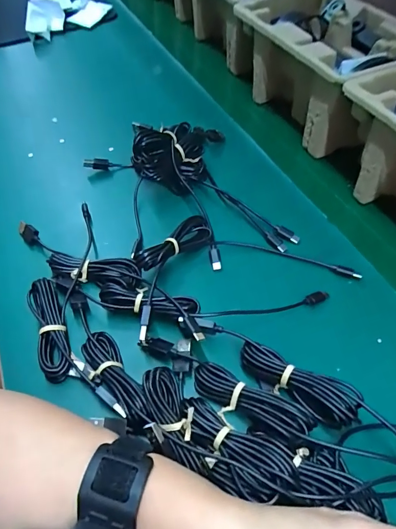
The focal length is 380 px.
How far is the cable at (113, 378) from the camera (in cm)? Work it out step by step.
Edge pixels: (91, 334), (143, 425)
Actual size ≈ 8.1 cm
Size in pixels = √((143 - 91)² + (425 - 334)²) = 105 px
Distance from the camera = focal length × actual size / size in pixels = 380 × 8.1 / 105 = 29.3 cm
